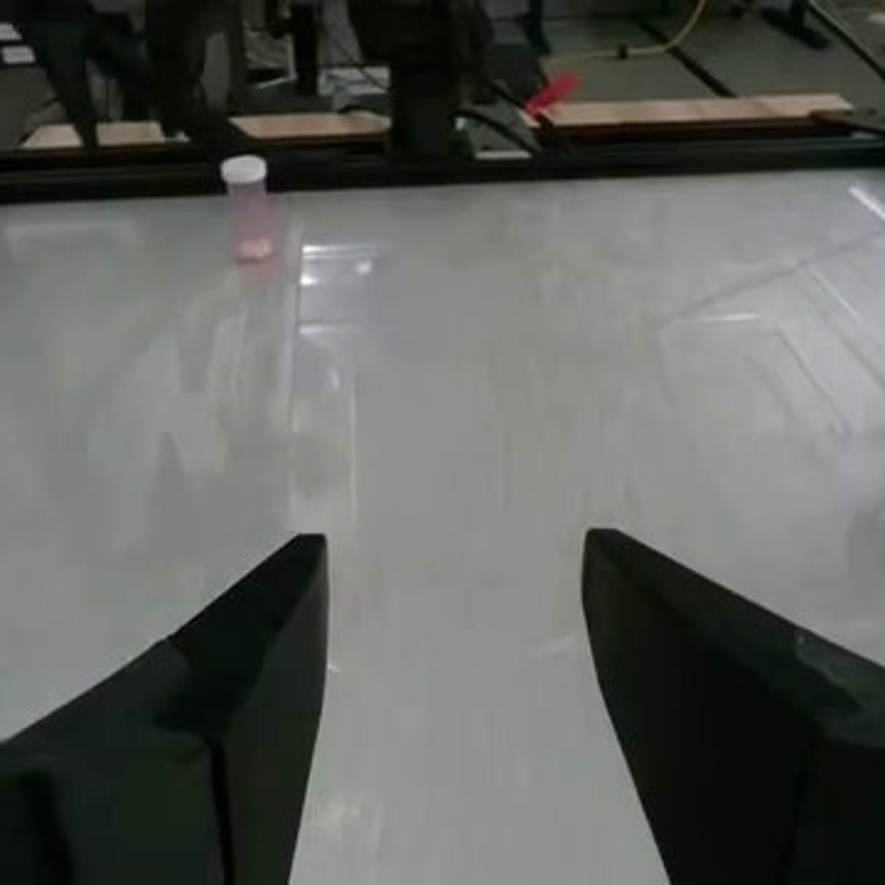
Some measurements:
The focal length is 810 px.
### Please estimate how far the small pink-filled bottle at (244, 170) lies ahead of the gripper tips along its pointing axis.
Around 422mm forward.

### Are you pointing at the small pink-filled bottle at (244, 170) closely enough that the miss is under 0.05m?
no

